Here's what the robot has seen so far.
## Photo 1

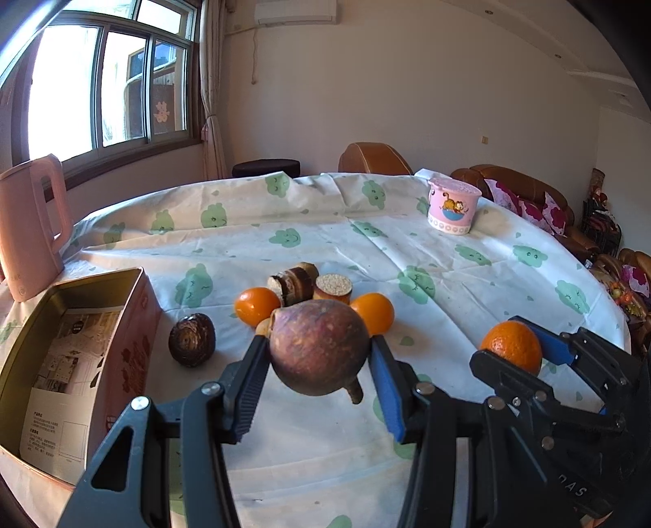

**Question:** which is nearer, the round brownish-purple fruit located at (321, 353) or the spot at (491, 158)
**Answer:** round brownish-purple fruit located at (321, 353)

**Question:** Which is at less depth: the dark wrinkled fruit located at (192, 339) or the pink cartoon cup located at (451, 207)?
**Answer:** dark wrinkled fruit

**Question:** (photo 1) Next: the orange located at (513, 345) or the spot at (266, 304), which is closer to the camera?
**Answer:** orange located at (513, 345)

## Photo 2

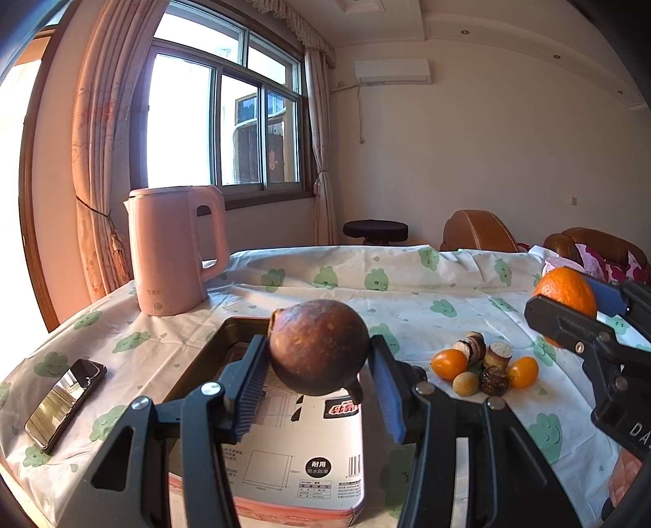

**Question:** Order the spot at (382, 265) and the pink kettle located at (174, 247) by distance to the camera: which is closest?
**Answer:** pink kettle located at (174, 247)

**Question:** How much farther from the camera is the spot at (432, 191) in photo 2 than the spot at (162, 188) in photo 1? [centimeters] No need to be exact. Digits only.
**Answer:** 74

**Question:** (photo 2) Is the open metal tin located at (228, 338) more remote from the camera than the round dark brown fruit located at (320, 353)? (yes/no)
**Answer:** Yes

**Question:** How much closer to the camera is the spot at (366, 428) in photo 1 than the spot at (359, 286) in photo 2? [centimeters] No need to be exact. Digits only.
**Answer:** 31

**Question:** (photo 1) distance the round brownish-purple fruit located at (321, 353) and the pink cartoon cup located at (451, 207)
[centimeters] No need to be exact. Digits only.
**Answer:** 38

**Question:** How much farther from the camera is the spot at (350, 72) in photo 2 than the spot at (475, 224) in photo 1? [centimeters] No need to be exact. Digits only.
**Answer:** 161

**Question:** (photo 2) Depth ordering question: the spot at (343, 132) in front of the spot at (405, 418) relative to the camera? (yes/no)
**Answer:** No

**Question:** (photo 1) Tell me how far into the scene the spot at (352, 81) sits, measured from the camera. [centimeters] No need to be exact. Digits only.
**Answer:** 182

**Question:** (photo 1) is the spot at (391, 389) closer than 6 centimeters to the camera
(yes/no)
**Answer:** No

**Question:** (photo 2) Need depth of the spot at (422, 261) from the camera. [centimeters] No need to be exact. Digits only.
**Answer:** 46

